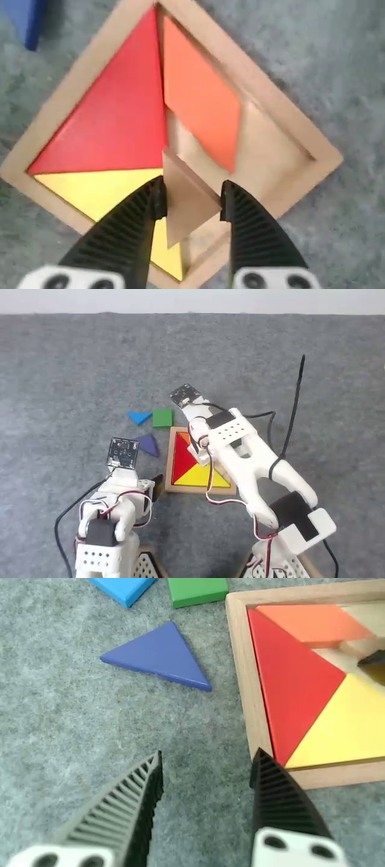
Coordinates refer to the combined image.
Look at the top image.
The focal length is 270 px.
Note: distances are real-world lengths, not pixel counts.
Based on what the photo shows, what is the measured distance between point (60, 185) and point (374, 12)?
177mm

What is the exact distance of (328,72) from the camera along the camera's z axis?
13.4 centimetres

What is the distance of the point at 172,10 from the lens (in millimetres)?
120

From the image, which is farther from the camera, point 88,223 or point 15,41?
point 88,223

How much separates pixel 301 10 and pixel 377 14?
0.036 metres

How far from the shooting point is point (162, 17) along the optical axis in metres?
0.125

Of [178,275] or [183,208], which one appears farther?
[178,275]

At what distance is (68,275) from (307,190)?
11.9 centimetres

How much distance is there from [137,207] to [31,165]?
73mm

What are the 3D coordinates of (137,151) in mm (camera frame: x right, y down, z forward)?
(-26, 5, 139)

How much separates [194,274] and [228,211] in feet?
0.250

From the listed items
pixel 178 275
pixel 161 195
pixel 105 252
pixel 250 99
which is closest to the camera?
pixel 105 252

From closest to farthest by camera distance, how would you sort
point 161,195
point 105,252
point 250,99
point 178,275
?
point 105,252, point 161,195, point 250,99, point 178,275

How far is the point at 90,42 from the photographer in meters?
0.130

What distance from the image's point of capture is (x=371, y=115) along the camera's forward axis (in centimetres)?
14.1

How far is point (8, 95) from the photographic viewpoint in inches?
5.27

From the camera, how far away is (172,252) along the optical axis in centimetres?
15.8

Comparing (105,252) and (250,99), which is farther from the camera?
(250,99)

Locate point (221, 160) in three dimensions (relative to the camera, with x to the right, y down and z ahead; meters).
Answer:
(0.017, 0.010, 0.144)

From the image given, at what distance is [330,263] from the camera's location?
16.8 cm

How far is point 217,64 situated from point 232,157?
0.048 meters

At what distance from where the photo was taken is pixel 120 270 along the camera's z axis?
7.8 centimetres

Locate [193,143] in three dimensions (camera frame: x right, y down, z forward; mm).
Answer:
(2, 1, 144)
